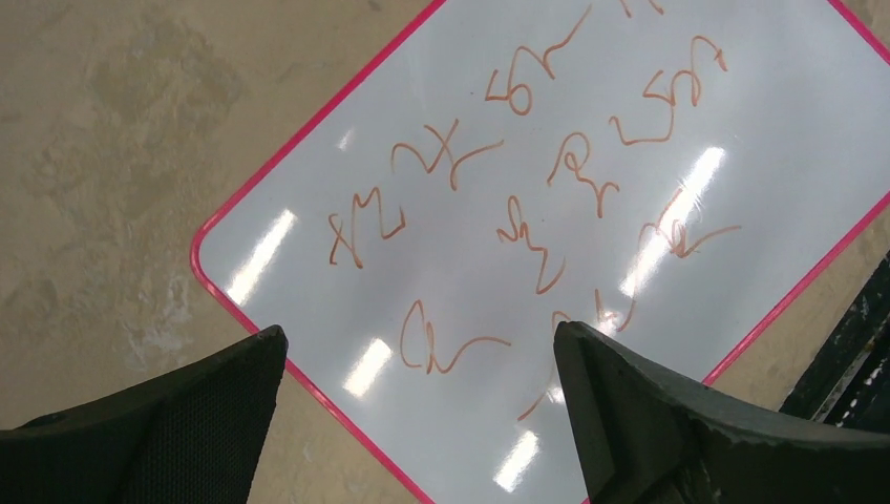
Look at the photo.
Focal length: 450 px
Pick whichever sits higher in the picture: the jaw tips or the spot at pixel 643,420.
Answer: the jaw tips
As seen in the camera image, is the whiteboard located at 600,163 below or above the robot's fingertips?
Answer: above
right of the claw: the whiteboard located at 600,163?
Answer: yes
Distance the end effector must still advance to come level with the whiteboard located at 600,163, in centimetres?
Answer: 15.4 centimetres
